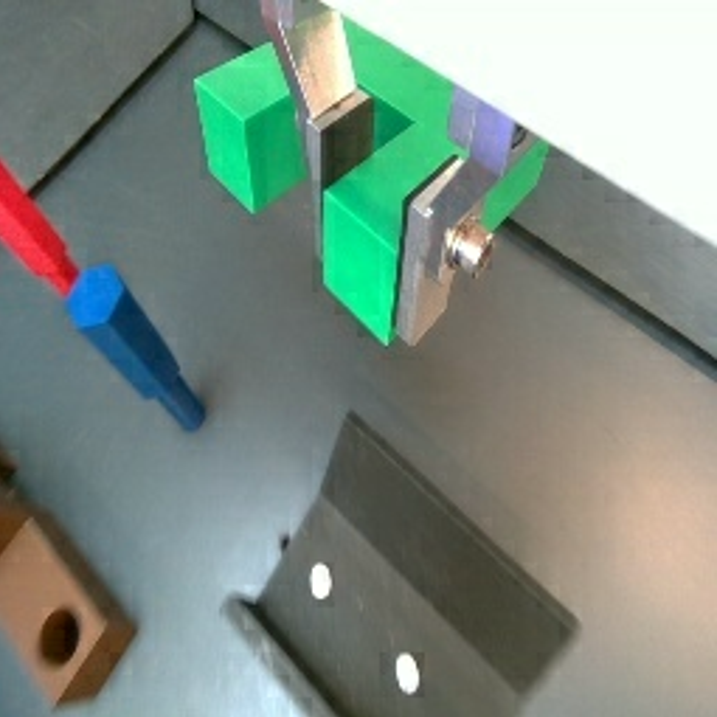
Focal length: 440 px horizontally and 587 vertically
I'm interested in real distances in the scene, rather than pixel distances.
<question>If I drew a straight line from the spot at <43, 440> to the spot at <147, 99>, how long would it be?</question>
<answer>~213 millimeters</answer>
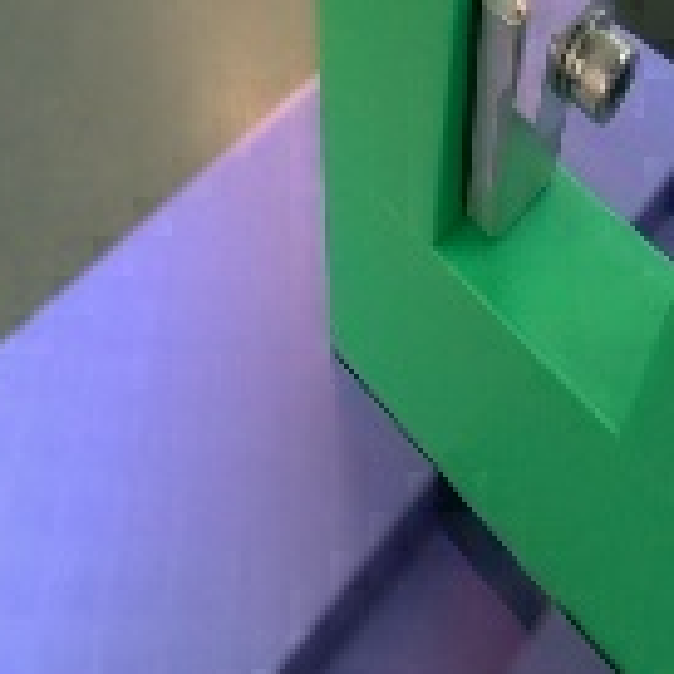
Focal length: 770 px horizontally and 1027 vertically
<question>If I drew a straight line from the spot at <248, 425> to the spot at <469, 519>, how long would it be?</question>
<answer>~57 millimeters</answer>
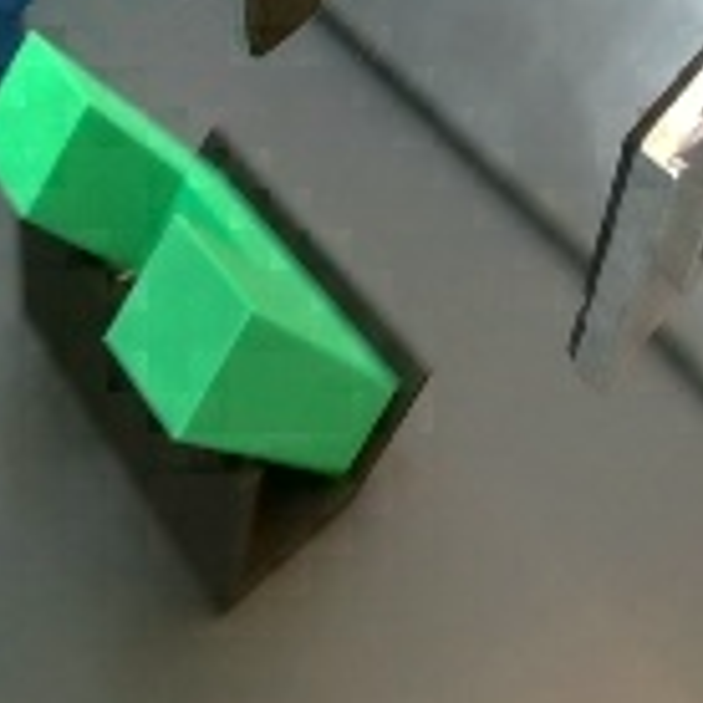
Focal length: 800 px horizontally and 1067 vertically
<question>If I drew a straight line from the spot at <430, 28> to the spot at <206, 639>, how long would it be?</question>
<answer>~299 millimeters</answer>
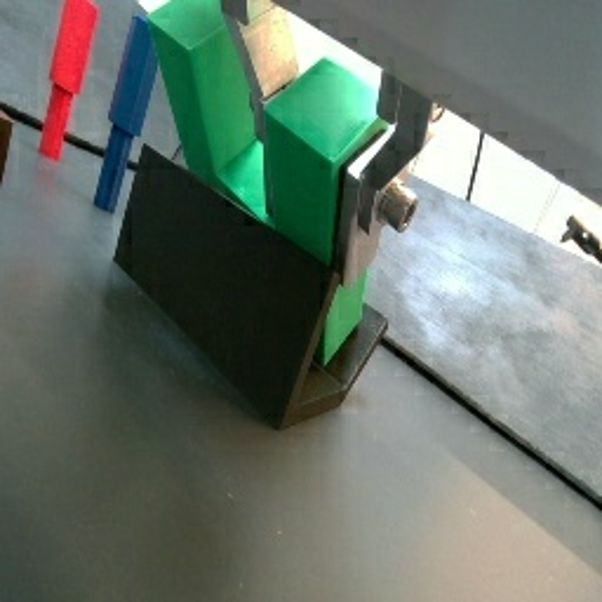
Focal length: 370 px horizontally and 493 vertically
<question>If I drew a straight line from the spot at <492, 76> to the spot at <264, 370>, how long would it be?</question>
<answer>~104 millimeters</answer>
